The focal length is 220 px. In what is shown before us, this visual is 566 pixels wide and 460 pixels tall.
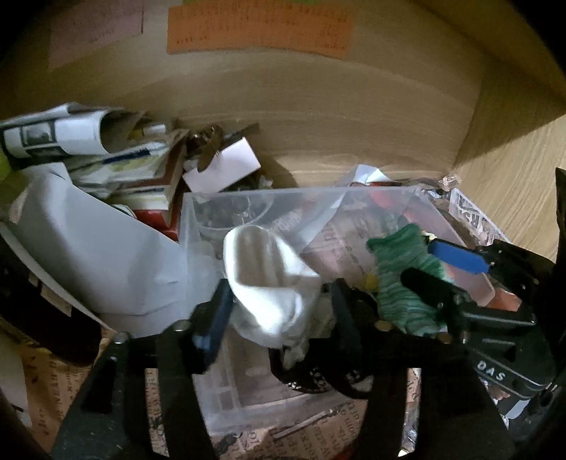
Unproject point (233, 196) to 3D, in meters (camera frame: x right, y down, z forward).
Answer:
(-0.041, -0.026, 0.175)

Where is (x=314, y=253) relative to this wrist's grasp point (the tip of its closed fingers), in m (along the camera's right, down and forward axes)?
(0.035, -0.007, 0.105)

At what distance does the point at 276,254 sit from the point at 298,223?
0.320ft

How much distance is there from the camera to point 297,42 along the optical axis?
177 millimetres

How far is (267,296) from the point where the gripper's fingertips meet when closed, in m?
0.023

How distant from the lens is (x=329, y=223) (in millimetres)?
269

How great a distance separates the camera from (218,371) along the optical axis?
5.45 inches

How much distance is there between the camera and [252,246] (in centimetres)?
13.8

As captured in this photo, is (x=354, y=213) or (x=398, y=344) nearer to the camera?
(x=398, y=344)

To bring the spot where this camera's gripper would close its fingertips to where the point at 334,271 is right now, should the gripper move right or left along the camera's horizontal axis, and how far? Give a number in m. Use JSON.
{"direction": "right", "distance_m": 0.055}

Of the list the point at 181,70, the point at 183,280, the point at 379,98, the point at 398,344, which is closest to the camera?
the point at 398,344

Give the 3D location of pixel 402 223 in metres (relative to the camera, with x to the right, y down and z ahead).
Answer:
(0.158, -0.006, 0.257)

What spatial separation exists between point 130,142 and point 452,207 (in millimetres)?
526

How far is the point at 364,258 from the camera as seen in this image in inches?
9.35

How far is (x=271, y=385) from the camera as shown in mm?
137

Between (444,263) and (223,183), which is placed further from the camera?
(223,183)

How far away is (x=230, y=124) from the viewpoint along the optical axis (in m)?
0.236

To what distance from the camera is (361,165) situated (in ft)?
1.023

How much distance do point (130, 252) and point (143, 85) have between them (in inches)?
7.26

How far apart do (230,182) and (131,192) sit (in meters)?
0.096

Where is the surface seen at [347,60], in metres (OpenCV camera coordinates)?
(0.080, -0.206, 0.200)

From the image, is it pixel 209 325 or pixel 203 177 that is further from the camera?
pixel 203 177

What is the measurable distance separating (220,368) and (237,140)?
0.661 ft

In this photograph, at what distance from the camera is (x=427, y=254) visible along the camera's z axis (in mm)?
150

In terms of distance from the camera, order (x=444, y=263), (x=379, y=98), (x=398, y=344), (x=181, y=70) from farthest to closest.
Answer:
(x=379, y=98) > (x=181, y=70) > (x=444, y=263) > (x=398, y=344)

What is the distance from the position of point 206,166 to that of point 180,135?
48mm

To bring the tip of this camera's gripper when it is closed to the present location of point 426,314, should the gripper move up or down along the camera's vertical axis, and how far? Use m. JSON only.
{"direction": "down", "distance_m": 0.022}
